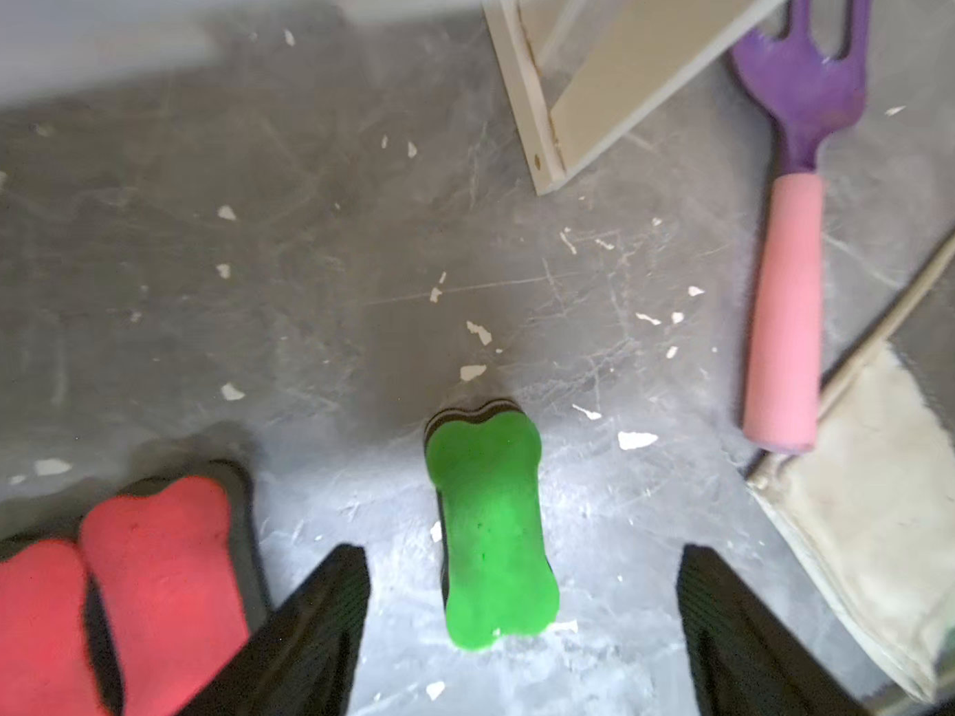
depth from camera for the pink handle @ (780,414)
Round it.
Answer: 18 cm
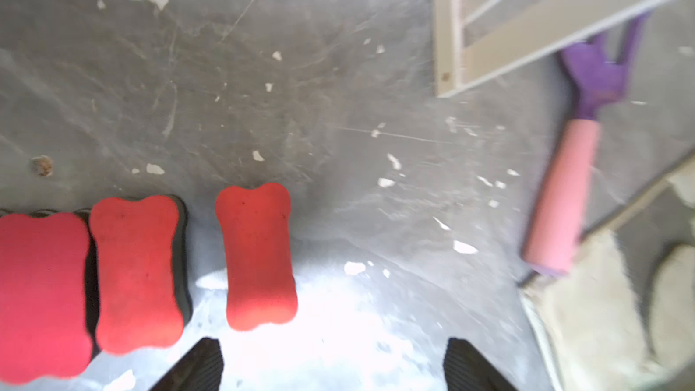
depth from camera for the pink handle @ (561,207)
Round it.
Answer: 20 cm
